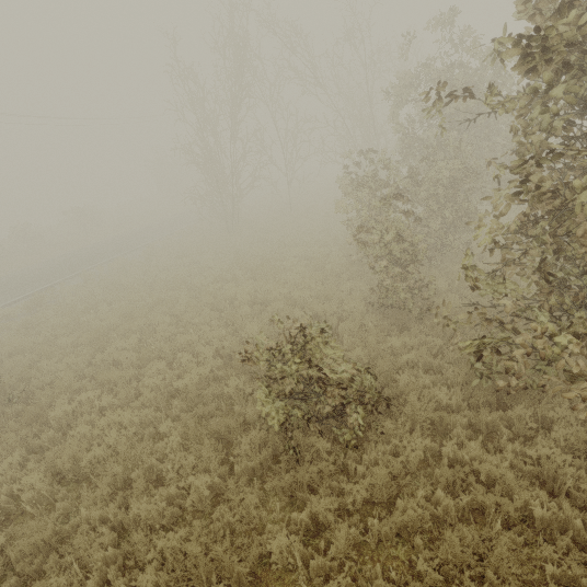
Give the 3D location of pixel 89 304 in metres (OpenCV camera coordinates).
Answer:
(-8.41, 0.48, 14.12)

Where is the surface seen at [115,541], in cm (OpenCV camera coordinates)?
(-257, 357, 484)

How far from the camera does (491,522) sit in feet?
15.0

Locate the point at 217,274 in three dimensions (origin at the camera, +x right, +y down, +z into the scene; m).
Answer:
(-3.30, -0.81, 15.04)

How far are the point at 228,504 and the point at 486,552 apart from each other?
3.43 m

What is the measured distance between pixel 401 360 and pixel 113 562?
5.85 m

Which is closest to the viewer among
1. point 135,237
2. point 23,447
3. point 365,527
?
point 365,527

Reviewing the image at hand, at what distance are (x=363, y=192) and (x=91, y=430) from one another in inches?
398

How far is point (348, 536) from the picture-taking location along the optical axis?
4.32 metres

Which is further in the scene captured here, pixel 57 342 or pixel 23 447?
pixel 57 342

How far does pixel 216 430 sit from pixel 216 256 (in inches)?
553

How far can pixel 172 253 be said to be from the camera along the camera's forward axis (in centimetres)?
2103

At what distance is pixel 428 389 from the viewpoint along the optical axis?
697 cm

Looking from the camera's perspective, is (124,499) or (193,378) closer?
(124,499)

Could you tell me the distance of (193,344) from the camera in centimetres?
990

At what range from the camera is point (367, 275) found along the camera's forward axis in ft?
40.5

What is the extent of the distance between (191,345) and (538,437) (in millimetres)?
7961

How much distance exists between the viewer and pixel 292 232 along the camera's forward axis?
66.1 ft

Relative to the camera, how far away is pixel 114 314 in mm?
12675

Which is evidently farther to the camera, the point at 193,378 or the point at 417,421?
the point at 193,378

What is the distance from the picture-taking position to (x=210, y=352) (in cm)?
894

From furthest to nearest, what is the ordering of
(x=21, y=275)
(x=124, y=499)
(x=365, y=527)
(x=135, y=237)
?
(x=135, y=237) → (x=21, y=275) → (x=124, y=499) → (x=365, y=527)

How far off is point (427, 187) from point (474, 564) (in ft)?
34.6
